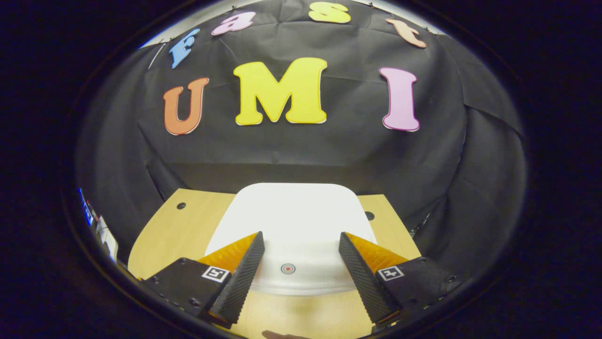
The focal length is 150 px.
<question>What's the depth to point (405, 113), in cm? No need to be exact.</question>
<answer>About 42 cm</answer>
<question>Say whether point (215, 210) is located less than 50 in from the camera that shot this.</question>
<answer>Yes</answer>
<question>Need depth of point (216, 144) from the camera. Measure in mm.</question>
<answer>About 558 mm</answer>
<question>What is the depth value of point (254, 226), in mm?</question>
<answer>About 184 mm</answer>
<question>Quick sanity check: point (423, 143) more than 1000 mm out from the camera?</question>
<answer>No</answer>
